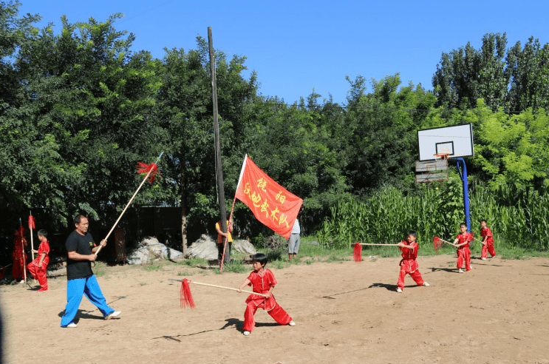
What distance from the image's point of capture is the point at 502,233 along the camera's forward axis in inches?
717

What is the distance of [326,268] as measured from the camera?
1500cm

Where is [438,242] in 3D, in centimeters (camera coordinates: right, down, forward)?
(575, 211, 1642)

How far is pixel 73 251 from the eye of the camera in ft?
26.2

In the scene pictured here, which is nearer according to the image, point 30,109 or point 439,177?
point 30,109

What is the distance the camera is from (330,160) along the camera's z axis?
86.4ft

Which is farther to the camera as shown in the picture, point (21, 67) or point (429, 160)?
point (429, 160)

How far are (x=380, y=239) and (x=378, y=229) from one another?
1.36 ft

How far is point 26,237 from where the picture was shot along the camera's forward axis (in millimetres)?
15650

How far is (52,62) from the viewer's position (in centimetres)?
1578

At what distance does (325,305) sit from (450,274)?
15.7ft

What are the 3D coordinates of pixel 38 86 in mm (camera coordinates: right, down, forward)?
(-6988, -2817, 14076)

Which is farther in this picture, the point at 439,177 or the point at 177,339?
the point at 439,177

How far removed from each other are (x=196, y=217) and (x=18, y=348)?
14.1 meters

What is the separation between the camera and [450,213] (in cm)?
1839

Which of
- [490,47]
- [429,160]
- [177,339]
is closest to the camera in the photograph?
[177,339]

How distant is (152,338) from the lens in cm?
725

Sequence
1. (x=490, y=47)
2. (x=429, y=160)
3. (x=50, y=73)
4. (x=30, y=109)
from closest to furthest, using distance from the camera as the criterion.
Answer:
(x=30, y=109) < (x=50, y=73) < (x=429, y=160) < (x=490, y=47)

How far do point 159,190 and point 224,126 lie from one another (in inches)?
152

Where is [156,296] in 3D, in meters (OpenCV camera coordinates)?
(-2.72, 2.63, 10.92)

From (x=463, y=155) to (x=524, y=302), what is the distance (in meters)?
11.9

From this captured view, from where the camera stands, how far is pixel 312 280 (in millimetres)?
12872

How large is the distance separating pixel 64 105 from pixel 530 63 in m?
33.9
